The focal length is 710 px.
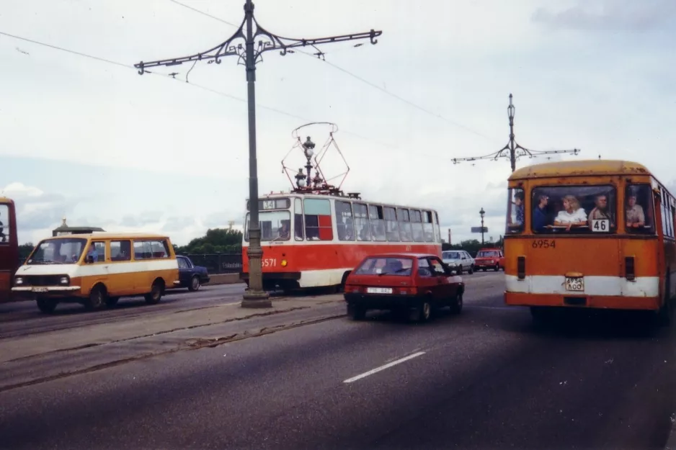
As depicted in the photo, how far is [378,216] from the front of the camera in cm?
2611

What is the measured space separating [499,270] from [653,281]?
43.8 metres

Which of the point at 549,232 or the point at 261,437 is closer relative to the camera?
the point at 261,437

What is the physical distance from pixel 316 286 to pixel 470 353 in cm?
1302

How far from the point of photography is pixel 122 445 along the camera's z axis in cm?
578

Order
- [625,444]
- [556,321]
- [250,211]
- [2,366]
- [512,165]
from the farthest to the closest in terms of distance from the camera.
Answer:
[512,165]
[250,211]
[556,321]
[2,366]
[625,444]

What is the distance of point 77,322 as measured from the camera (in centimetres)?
1550

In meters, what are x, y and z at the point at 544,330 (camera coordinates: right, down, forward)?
(3.86, 1.98, 13.22)

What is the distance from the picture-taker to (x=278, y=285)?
906 inches

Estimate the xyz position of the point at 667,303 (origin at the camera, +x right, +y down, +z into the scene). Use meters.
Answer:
(6.33, 1.51, 13.58)

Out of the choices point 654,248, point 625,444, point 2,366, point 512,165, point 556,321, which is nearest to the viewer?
point 625,444

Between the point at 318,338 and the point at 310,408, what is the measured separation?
5.19 meters

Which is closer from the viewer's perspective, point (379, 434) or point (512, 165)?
point (379, 434)

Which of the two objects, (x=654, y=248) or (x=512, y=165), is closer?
(x=654, y=248)

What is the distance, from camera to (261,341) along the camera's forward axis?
11.8 meters

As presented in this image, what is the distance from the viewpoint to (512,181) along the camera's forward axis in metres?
13.0

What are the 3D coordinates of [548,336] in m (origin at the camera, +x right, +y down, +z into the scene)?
(3.71, 1.96, 12.43)

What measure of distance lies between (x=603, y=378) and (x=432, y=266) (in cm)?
693

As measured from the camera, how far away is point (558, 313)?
16016 mm

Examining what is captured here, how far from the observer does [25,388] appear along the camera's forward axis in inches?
320

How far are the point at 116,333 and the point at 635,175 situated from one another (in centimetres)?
961

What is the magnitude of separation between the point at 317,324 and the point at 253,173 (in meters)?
4.91

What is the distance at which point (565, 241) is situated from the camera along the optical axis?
12273 mm
